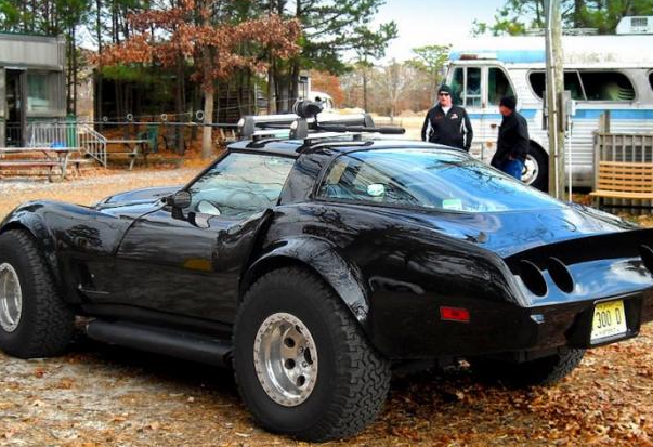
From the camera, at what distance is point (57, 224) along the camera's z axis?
651 cm

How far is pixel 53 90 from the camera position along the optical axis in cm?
3042

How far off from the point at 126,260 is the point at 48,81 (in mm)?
25538

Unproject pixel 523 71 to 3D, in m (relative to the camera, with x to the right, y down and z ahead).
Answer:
(3.67, -2.82, 19.57)

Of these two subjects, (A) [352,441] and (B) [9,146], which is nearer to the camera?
(A) [352,441]

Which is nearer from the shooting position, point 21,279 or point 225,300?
point 225,300

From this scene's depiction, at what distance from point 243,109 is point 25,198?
21.6m

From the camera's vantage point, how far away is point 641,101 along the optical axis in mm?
19091

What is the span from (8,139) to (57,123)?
55.2 inches

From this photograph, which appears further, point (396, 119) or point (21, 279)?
point (396, 119)

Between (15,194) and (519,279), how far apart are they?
683 inches

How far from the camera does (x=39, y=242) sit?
656 cm

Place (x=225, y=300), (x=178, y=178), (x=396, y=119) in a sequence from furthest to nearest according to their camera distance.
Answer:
(x=396, y=119) → (x=178, y=178) → (x=225, y=300)

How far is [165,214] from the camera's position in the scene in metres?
6.04

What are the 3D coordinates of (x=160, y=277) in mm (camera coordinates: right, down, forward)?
(-918, 300, 5843)

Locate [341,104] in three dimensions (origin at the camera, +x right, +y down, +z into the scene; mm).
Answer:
(1068, -8388, 74101)

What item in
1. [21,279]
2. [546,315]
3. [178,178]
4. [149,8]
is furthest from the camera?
[149,8]

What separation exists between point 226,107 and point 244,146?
35.4 meters

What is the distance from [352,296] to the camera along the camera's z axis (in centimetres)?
478

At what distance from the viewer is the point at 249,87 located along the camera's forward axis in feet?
135

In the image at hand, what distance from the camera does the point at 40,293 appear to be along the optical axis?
21.2 ft

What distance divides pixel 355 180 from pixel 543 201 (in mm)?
1015

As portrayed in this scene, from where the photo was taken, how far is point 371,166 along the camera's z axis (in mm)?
5474
